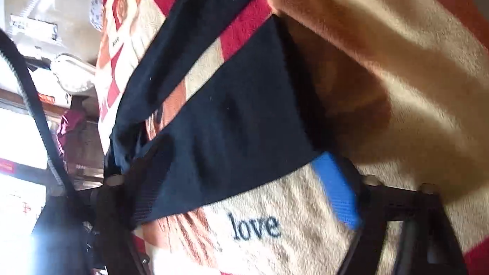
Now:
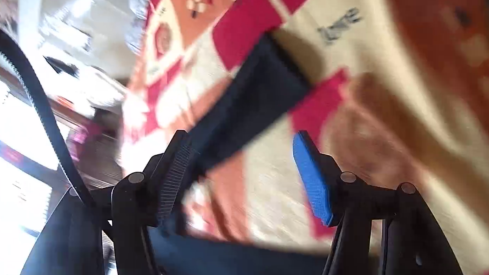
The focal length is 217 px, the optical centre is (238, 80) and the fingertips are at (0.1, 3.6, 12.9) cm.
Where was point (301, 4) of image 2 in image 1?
out of view
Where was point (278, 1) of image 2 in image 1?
out of view
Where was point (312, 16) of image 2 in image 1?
out of view
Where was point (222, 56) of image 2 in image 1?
[159, 2]
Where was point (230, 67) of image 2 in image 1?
[167, 11]
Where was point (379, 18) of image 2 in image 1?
out of view
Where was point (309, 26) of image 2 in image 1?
out of view
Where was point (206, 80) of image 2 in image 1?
[148, 30]
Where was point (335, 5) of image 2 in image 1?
out of view
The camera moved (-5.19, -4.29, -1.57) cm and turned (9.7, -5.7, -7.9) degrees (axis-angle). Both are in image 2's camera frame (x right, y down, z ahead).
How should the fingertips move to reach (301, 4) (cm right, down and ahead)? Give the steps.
Same point in image 1: out of view, so can't triangulate
Estimated depth ~ 25.8 cm
Right of the camera ~ 8.1 cm
Down from the camera ~ -9.8 cm
From the fingertips = (right, down, depth) - fingertips = (8.1, -9.8, 25.8) - (0.1, 3.6, 12.9) = (8.0, -13.4, 12.9) cm
Between the fingers? no
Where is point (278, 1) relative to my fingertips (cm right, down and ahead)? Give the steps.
Same point in image 1: out of view, so can't triangulate
Estimated depth ~ 28.1 cm
Right of the camera ~ 5.6 cm
Down from the camera ~ -10.8 cm
From the fingertips = (right, down, depth) - fingertips = (5.6, -10.8, 28.1) - (0.1, 3.6, 12.9) = (5.5, -14.4, 15.2) cm
Between the fingers? no
